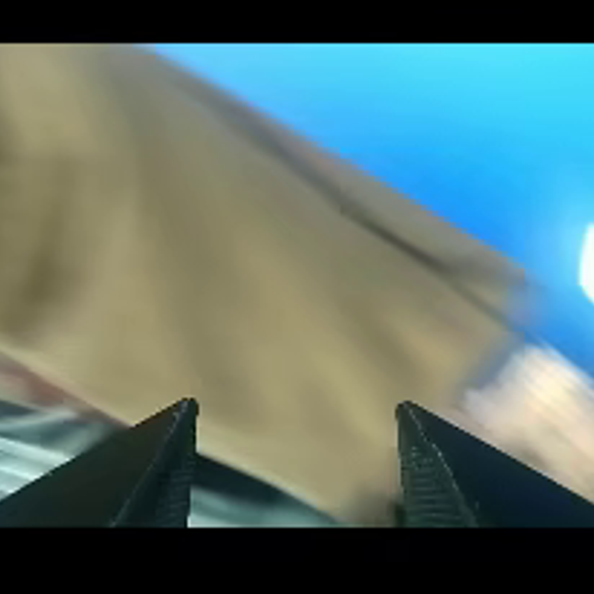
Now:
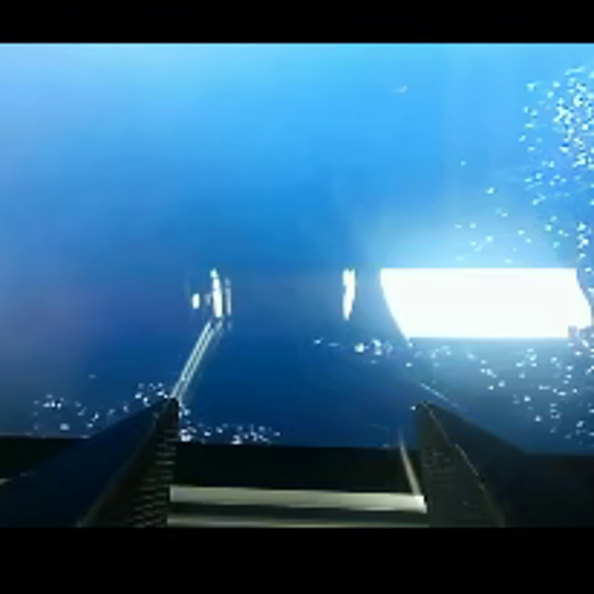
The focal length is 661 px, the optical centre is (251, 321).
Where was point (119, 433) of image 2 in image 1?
on the gripper
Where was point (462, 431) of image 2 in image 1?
on the gripper
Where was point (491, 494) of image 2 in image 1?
on the gripper
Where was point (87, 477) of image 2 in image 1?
on the gripper
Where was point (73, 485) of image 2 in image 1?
on the gripper
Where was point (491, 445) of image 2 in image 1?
on the gripper
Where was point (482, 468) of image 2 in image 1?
on the gripper
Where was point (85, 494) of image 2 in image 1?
on the gripper
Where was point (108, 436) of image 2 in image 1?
on the gripper
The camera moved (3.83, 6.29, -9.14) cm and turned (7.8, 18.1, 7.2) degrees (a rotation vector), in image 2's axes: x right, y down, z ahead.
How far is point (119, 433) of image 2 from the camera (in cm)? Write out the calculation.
In image 1: it moves with the camera, so can't triangulate
Depth ≈ 13.9 cm
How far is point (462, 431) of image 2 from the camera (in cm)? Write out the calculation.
In image 1: it moves with the camera, so can't triangulate
Depth ≈ 14.5 cm
